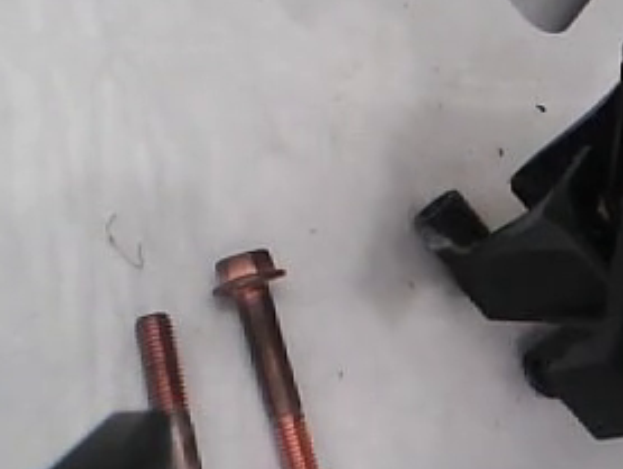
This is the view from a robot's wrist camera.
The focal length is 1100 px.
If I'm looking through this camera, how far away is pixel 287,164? Roughly 336 millimetres
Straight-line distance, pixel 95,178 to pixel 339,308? Roughly 80 millimetres
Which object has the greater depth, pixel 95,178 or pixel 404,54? Pixel 404,54
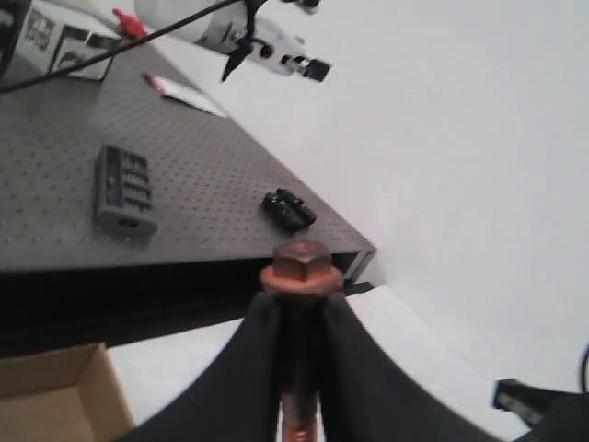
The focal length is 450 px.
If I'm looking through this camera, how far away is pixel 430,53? Roughly 887 millimetres
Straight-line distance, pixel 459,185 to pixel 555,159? Roughly 161 millimetres
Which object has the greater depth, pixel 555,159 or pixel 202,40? Pixel 555,159
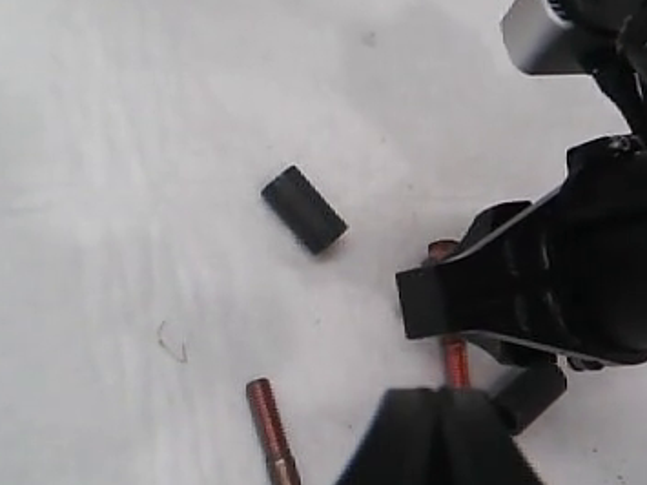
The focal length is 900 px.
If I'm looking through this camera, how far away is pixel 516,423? Roughly 367 millimetres
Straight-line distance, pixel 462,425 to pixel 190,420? Roughly 234 millimetres
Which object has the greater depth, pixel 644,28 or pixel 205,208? Pixel 205,208
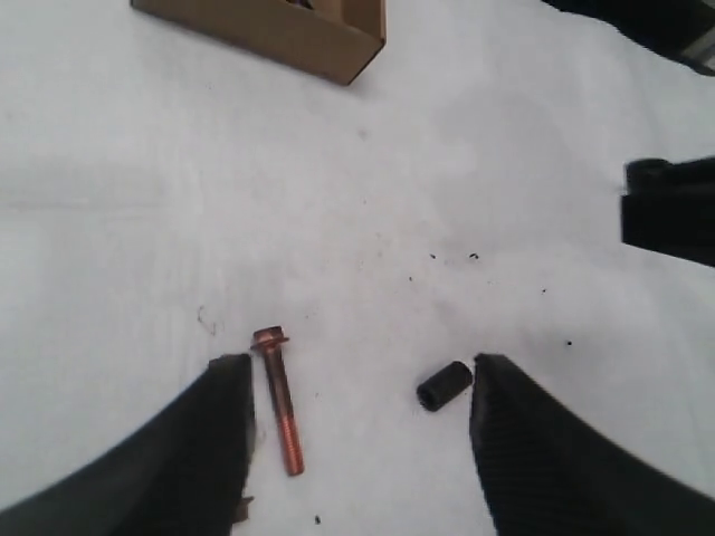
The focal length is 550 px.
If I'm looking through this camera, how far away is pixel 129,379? Roughly 263 millimetres
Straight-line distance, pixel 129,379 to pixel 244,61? Roughly 213 millimetres
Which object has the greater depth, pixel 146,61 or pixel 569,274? Pixel 569,274
